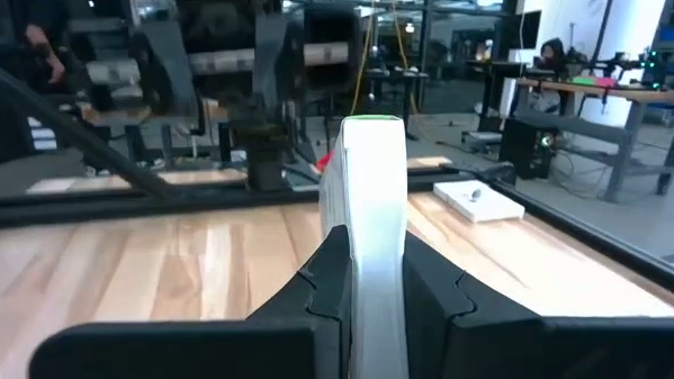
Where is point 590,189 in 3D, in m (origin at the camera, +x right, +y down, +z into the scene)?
(2.080, 0.000, 2.951)

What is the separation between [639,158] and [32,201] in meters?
3.989

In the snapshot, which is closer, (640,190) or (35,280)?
(35,280)

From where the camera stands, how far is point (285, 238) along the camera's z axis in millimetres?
450

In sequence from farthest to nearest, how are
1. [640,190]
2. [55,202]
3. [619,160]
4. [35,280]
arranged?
1. [640,190]
2. [619,160]
3. [55,202]
4. [35,280]

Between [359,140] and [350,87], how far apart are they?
0.192 m

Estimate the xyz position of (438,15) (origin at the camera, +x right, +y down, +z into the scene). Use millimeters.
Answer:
(1197, -2059, 4252)

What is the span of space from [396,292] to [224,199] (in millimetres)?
465

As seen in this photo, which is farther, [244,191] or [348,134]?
[244,191]

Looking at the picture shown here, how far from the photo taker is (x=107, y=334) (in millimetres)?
34

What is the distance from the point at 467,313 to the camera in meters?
0.060

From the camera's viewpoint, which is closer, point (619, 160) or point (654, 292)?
point (654, 292)

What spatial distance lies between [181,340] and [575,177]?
376.6 cm

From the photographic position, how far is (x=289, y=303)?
63 mm

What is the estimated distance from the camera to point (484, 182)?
2.027ft

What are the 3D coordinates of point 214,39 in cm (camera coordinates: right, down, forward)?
(-8.2, -10.0, 24.4)

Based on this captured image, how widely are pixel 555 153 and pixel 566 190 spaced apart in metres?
0.408

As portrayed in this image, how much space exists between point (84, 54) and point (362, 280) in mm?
236

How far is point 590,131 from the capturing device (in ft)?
9.559

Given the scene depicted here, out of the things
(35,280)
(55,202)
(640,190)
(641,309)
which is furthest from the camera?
(640,190)

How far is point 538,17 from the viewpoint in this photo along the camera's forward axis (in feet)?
11.479

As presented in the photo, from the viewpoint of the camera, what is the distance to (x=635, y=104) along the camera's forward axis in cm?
265.2

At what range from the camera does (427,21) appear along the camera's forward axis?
4235 millimetres
